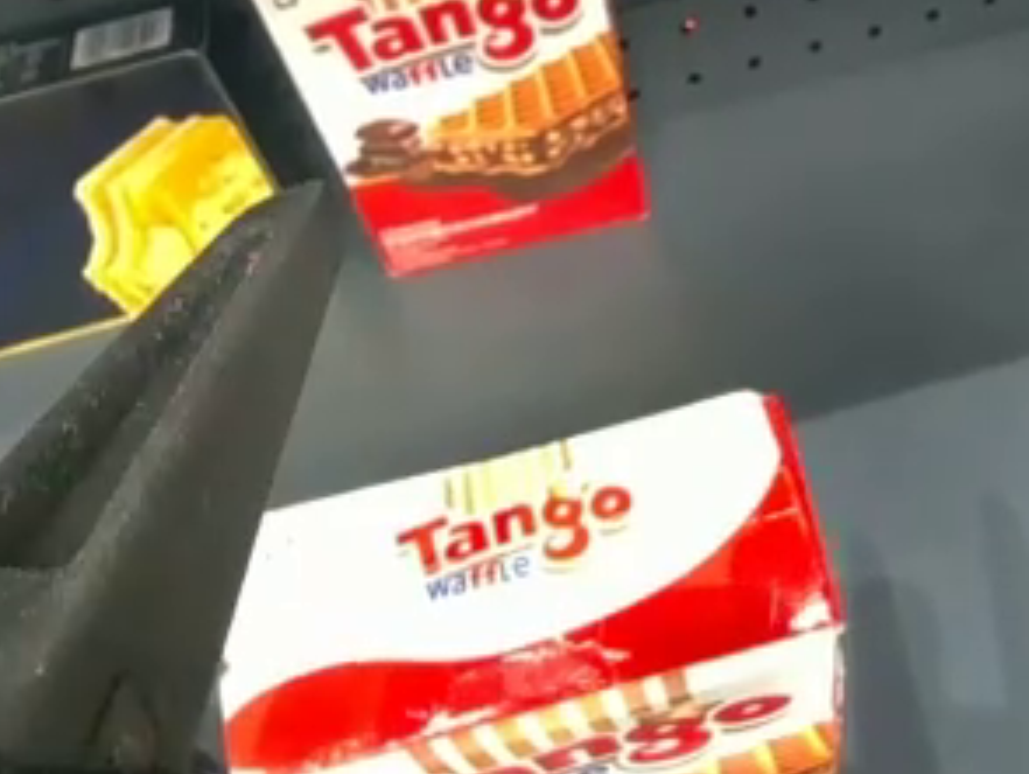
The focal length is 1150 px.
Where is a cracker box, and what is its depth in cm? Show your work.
Position in the image: (533, 681)
Endpoints: (230, 756), (837, 601)
Size in pixels = sqrt((837 - 230)^2 + (756 - 601)^2) = 626 px
Physical size ≈ 9.6 cm
Depth = focal length * physical size / size in pixels = 1150 * 9.6 / 626 = 17.6 cm
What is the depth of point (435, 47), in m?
0.35
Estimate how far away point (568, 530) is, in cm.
18.7
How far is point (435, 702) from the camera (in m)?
0.17
